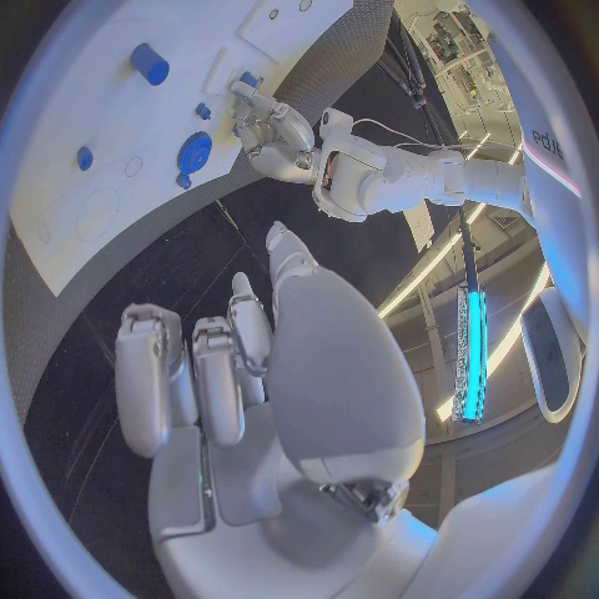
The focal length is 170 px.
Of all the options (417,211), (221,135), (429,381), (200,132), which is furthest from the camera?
(429,381)

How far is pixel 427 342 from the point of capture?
2203 millimetres

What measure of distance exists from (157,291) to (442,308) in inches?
142.23

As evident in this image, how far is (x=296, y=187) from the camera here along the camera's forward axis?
90.3cm

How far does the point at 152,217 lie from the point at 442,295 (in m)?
3.569

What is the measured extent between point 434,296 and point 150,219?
11.845ft

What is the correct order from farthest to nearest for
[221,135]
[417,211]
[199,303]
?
[417,211], [199,303], [221,135]

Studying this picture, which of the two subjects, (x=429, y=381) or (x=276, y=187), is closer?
(x=276, y=187)

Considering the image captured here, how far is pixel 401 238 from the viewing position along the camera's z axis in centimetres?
101.8

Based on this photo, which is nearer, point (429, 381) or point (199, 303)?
point (199, 303)

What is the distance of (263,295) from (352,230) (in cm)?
65.3

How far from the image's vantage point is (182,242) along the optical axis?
72.2 centimetres

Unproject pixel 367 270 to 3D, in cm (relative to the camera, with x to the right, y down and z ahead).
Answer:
(51.9, -16.3, 111.9)

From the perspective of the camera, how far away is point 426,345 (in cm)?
227.0

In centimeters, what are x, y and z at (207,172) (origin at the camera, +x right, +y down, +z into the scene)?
(-17.9, -20.9, 28.4)

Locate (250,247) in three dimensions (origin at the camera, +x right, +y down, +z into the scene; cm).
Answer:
(-28.1, -26.2, 103.3)

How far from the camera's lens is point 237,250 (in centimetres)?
95.9

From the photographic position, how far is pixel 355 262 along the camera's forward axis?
109.8cm

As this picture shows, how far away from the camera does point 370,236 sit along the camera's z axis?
3.358ft

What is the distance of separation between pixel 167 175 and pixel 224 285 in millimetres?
714

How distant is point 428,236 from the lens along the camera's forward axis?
39.64 inches

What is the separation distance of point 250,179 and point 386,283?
109.6 centimetres

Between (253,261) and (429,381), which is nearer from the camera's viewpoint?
(253,261)
